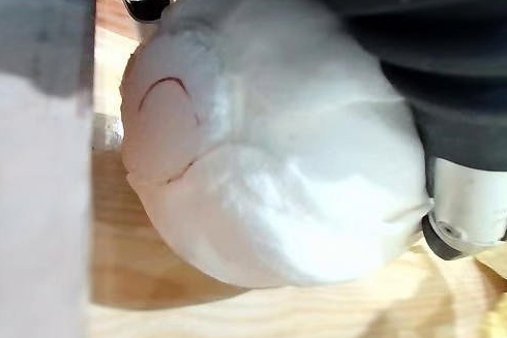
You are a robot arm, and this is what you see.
The span of the napa cabbage from edge to edge is 8.3 centimetres.
